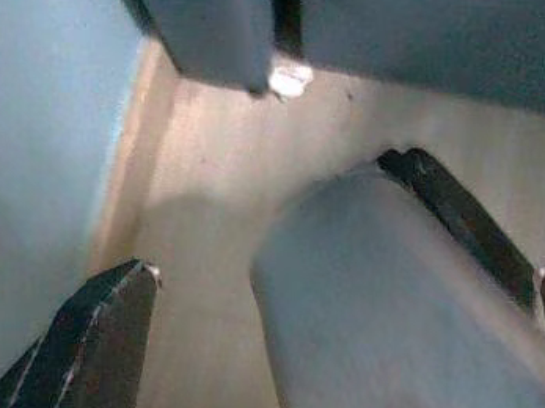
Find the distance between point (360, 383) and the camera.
4.8 in
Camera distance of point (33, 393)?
3.0 in
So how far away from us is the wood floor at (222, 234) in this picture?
23.1 in
